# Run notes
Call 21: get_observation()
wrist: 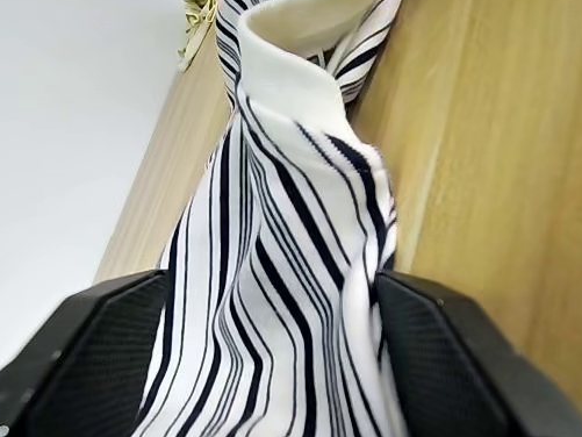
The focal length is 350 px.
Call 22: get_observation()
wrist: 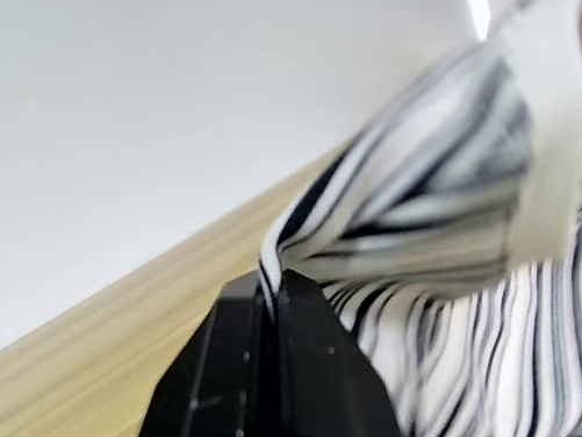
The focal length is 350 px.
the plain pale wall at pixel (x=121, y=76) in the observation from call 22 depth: 22.9 inches.
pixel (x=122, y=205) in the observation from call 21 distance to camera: 26.6 inches.
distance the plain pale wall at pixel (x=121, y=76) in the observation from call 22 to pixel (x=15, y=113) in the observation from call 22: 6.7 inches.
